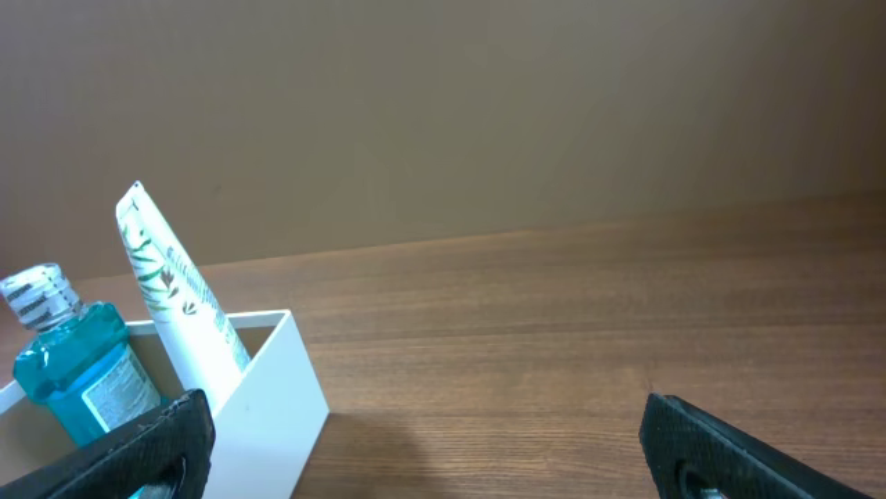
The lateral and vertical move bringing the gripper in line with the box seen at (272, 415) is 11 cm to the left and 15 cm down.
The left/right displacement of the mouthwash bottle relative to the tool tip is 23 cm to the left.
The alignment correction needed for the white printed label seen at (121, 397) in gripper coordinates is 22 cm to the left and 15 cm down.
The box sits 29 cm from the camera.
